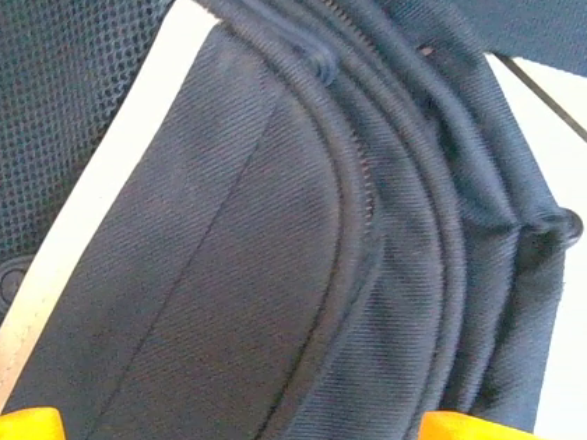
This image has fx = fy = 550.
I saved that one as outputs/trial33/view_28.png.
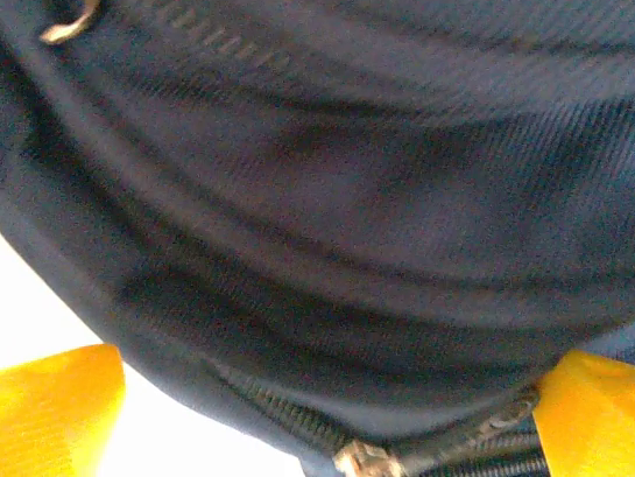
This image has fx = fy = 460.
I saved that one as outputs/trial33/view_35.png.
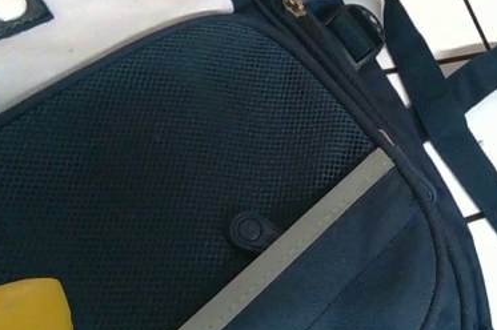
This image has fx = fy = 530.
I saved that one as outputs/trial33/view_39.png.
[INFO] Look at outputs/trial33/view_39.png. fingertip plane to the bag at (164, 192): 8.9cm
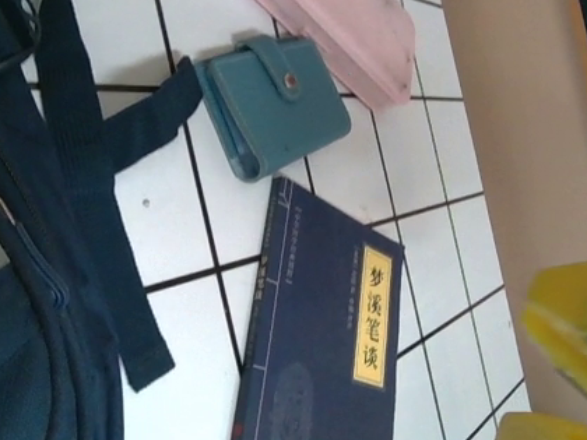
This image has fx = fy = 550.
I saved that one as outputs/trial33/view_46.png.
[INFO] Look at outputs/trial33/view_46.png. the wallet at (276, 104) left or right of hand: right
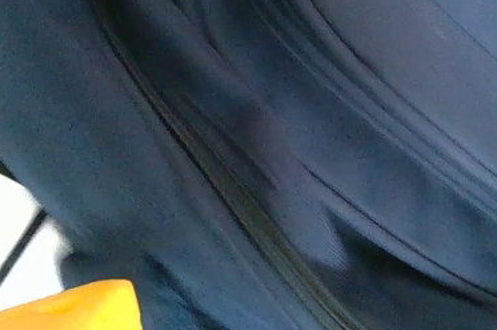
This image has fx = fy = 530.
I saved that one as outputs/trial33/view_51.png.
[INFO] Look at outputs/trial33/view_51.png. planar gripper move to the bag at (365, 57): 0.9cm to the right, 2.7cm up
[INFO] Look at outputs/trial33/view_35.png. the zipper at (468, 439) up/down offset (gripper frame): 1.2cm down
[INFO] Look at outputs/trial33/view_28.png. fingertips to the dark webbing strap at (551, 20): 9.4cm to the right, 5.7cm up, 10.9cm forward
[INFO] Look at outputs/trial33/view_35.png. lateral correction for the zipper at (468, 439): right
